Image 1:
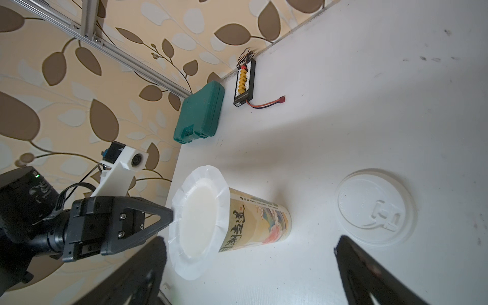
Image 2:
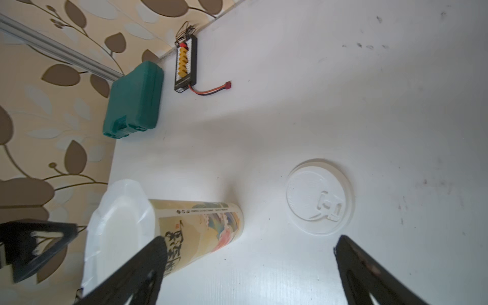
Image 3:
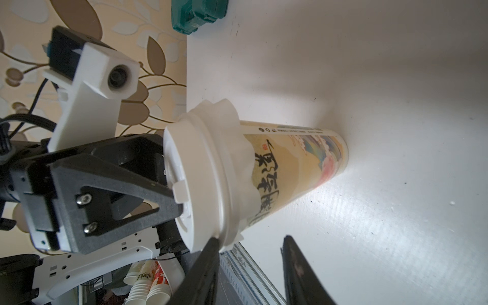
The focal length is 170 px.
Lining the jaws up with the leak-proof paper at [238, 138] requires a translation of 5 mm left and 52 mm up.
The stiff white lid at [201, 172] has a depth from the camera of 83 mm.
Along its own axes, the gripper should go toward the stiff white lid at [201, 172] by 23 mm left and 42 mm up.
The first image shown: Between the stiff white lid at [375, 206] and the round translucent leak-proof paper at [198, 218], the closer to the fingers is the round translucent leak-proof paper.
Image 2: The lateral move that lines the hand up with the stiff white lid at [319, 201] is 98 mm right.
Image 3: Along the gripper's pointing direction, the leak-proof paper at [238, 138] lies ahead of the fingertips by 24 mm.
